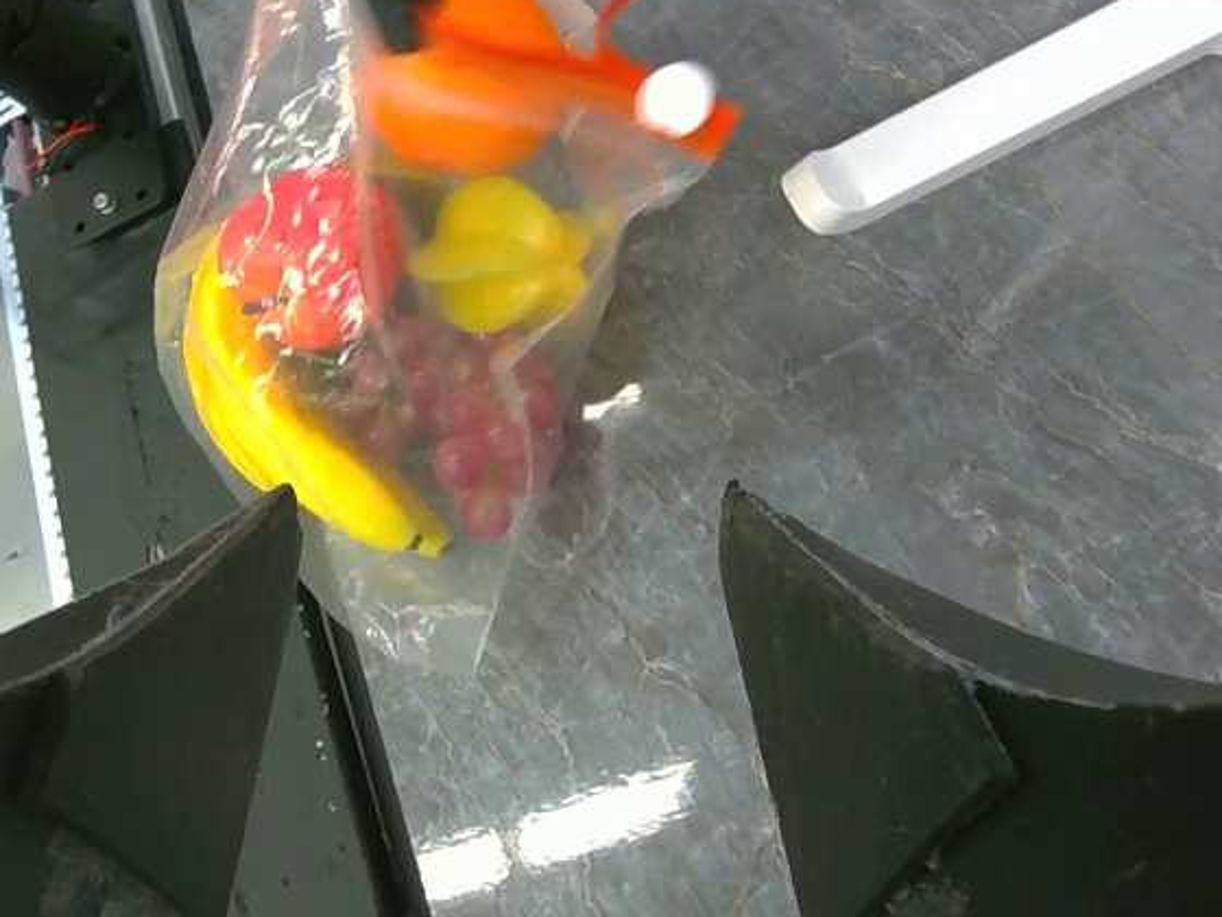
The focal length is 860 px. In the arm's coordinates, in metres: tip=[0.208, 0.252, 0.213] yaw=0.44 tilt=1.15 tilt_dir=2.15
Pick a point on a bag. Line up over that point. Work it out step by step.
Bag: at (424, 282)
Going straight down, the gripper lands at: (656, 574)
Gap right in the image ≈ -0.058 m
Gap up in the image ≈ 0.089 m
Image right, in the arm's axes = (cos(yaw), sin(yaw)) = (cos(0.44), sin(0.44)) = (0.905, 0.426)
Image up, in the arm's axes = (-sin(yaw), cos(yaw)) = (-0.426, 0.905)
Move = gap right · image right + gap up · image up = -0.058 · (0.905, 0.426) + 0.089 · (-0.426, 0.905) = (-0.090, 0.056) m
New position = tip + move = (0.208, 0.252) + (-0.090, 0.056) = (0.118, 0.308) m
Distance to move = √((-0.090)² + 0.056²) = 0.106 m
Lined up before the move (within 0.02 m)? 0.106 ≥ 0.02, so no
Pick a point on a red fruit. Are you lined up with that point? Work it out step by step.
Red fruit: at (297, 260)
Going straight down, the gripper lands at: (656, 574)
Gap right in the image ≈ -0.105 m
Gap up in the image ≈ 0.103 m
Image right, in the arm's axes = (cos(yaw), sin(yaw)) = (cos(0.44), sin(0.44)) = (0.905, 0.426)
Image up, in the arm's axes = (-sin(yaw), cos(yaw)) = (-0.426, 0.905)
Move = gap right · image right + gap up · image up = -0.105 · (0.905, 0.426) + 0.103 · (-0.426, 0.905) = (-0.139, 0.048) m
New position = tip + move = (0.208, 0.252) + (-0.139, 0.048) = (0.069, 0.300) m
Distance to move = √((-0.139)² + 0.048²) = 0.147 m
Lined up (within 0.02 m)? 0.147 ≥ 0.02, so no
